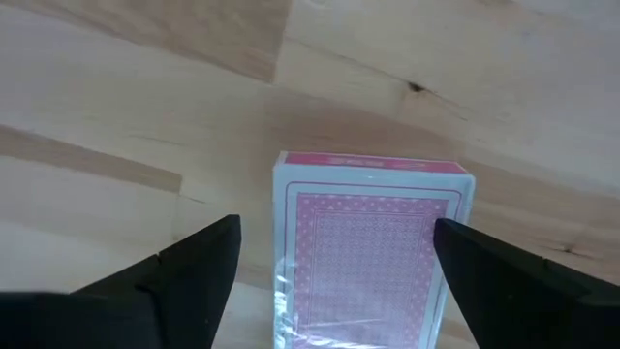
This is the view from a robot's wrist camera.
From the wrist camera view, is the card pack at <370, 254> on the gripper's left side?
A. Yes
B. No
B. No
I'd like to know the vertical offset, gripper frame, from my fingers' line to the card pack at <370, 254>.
Down 0.8 cm.
